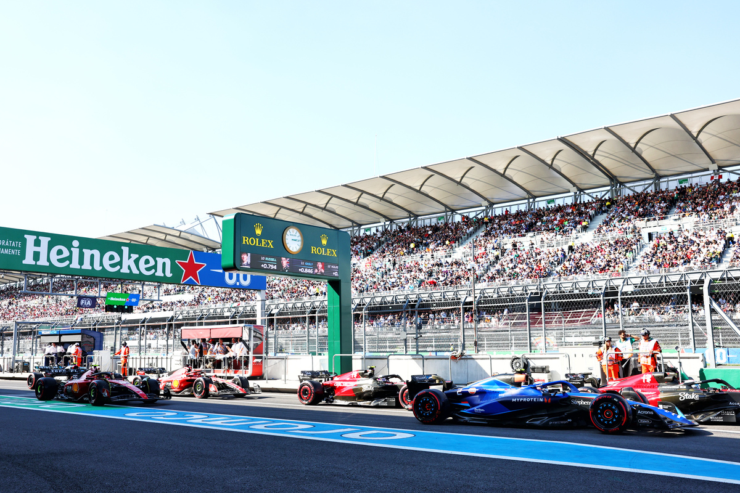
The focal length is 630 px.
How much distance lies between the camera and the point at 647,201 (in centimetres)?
3434

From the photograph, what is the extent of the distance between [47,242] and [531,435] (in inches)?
789

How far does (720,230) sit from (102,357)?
1124 inches

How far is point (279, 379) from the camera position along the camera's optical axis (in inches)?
893

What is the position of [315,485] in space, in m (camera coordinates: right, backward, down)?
(-0.46, -5.32, 2.03)

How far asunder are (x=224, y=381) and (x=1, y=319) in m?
47.6

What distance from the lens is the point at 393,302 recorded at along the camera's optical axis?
25469 millimetres

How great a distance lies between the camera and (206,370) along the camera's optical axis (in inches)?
789

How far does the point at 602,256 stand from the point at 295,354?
57.2 feet

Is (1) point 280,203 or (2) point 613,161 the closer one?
(2) point 613,161

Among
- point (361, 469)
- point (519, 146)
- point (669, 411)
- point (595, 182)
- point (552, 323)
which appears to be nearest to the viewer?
point (361, 469)

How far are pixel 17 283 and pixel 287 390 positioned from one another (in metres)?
48.5

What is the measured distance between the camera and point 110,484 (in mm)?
5441

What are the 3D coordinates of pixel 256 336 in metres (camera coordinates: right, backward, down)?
(-4.58, -25.38, 3.66)

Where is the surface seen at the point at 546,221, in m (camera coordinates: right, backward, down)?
(10.56, -37.50, -1.49)

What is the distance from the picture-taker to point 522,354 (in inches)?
689

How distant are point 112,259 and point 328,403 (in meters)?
13.5

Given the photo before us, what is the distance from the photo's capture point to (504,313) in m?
21.6

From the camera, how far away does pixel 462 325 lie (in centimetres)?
1923

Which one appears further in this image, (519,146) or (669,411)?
(519,146)

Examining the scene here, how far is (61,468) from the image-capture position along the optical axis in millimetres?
6211

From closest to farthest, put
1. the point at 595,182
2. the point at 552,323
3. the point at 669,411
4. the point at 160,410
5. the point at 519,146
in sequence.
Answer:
the point at 669,411 → the point at 160,410 → the point at 552,323 → the point at 519,146 → the point at 595,182

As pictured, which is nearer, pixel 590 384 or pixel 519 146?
pixel 590 384
